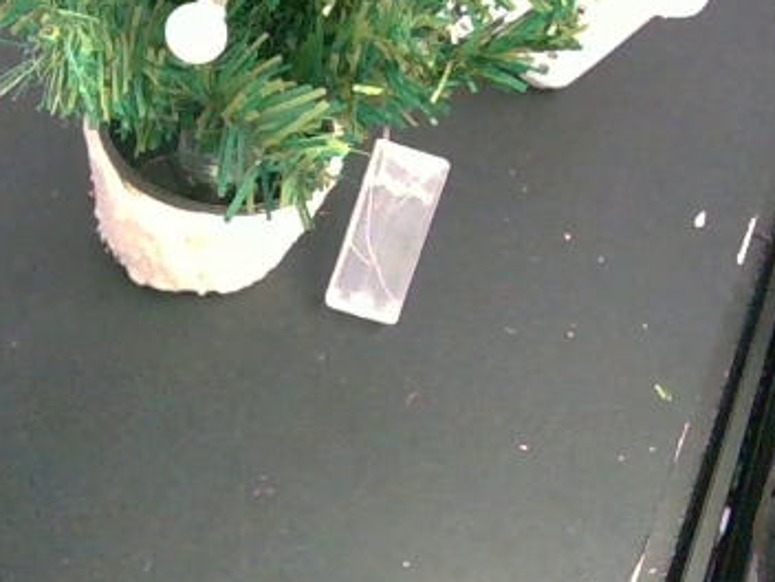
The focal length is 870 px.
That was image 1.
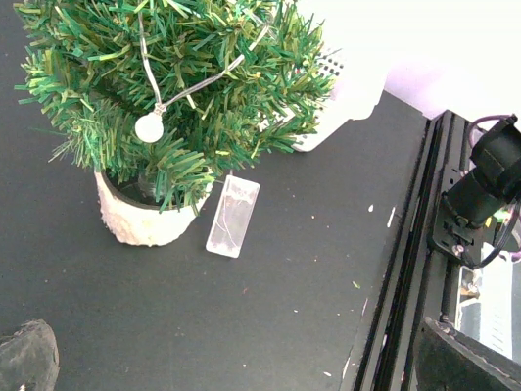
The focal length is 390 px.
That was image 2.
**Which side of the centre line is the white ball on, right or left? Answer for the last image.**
Left

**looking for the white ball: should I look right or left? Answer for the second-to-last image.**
Left

